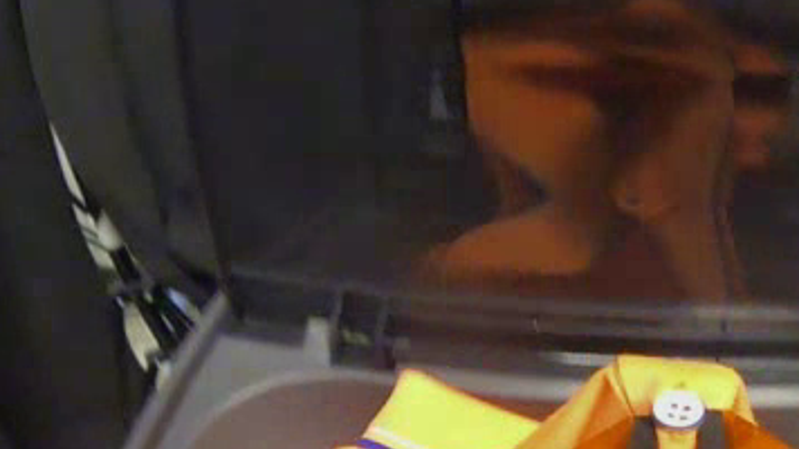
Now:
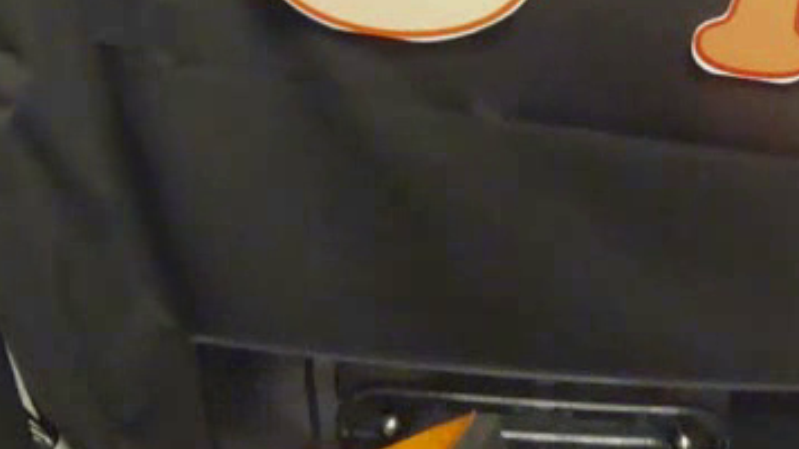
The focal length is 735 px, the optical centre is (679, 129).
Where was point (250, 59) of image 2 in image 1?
out of view
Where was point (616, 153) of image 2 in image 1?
out of view
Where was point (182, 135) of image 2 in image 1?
out of view
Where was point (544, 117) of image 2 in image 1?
out of view
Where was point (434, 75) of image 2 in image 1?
out of view
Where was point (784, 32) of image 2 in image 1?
out of view
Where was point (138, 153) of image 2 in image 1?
out of view
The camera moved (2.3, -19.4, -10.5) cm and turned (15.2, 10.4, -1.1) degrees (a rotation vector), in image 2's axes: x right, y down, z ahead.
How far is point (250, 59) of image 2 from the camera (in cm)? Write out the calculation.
Match in image 1: out of view, so can't triangulate
Estimated depth: about 60.7 cm
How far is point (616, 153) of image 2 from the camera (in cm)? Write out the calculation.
Match in image 1: out of view, so can't triangulate
Estimated depth: about 67.9 cm
